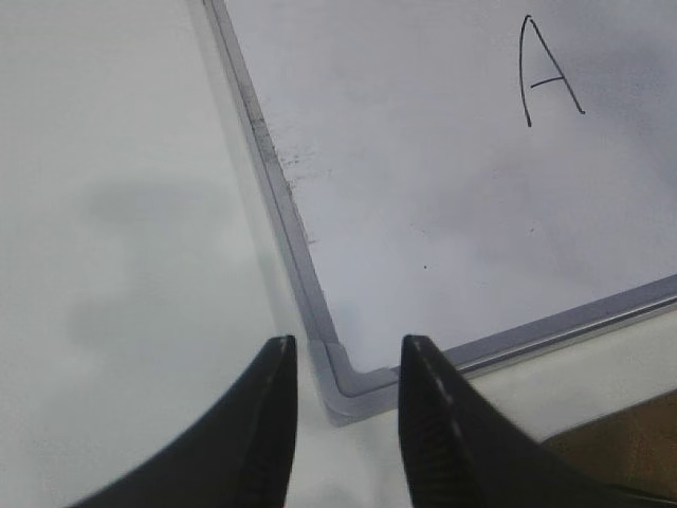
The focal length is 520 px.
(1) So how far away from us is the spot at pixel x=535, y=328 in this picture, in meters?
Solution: Around 0.302 meters
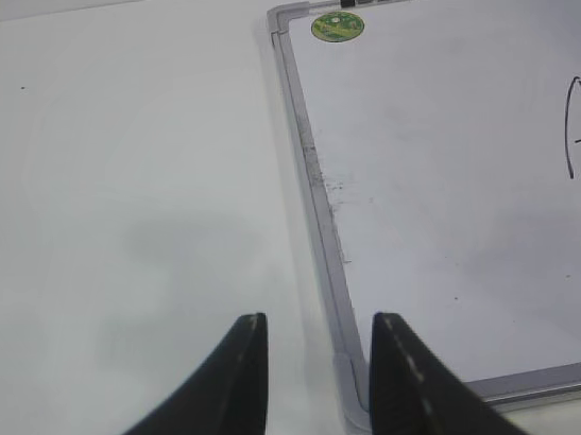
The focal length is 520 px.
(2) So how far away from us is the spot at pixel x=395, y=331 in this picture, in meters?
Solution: Around 0.105 meters
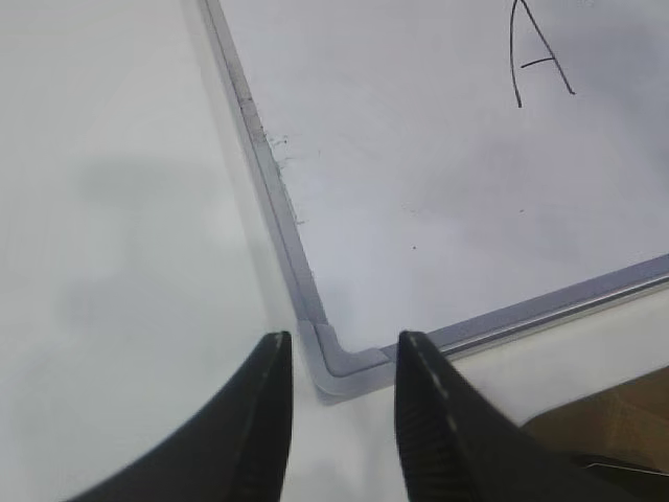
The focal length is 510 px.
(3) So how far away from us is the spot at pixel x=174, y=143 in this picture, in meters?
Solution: Around 0.373 meters
